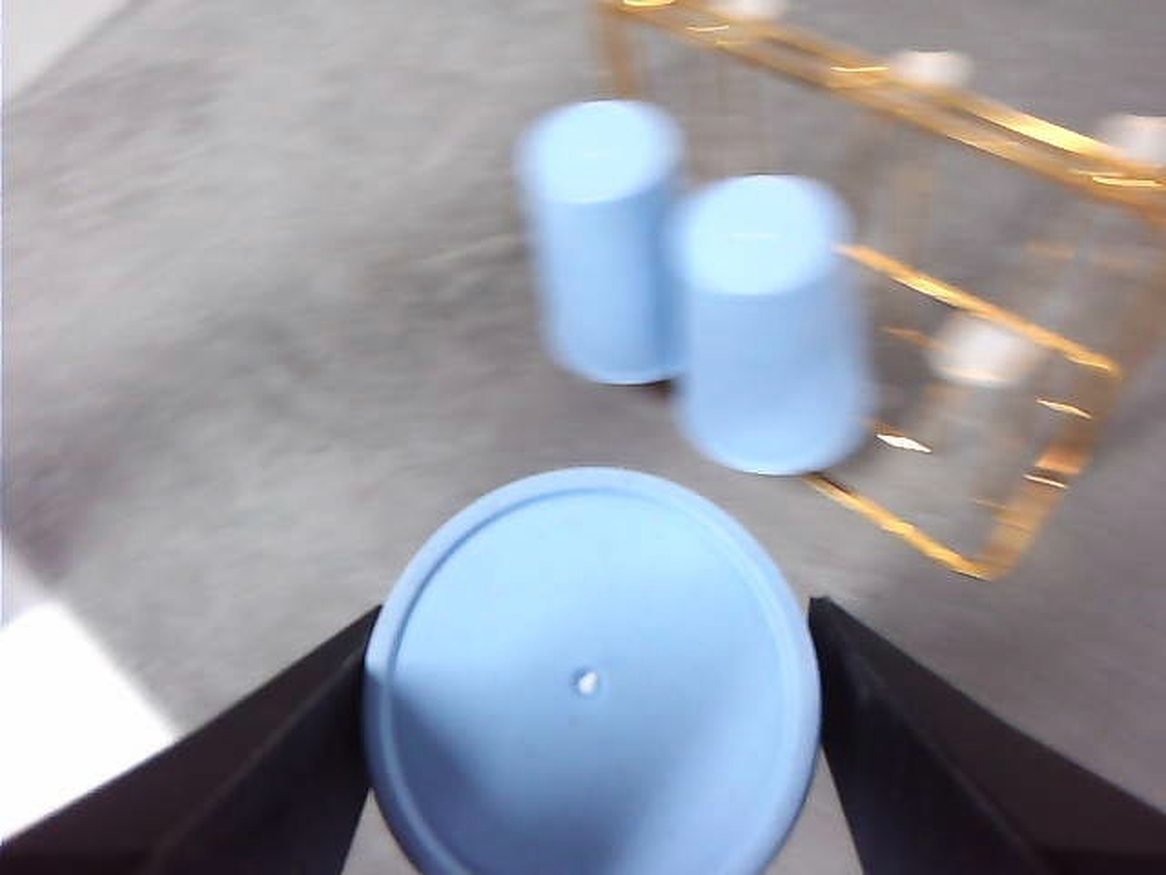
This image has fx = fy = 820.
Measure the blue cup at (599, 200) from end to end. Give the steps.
True size ≈ 12.4 cm
Endpoints: (599, 101), (599, 380)
Size in pixels = 380 - 101 = 279 px
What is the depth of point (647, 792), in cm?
9.6
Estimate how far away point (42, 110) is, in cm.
67.5
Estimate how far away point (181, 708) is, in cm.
41.3
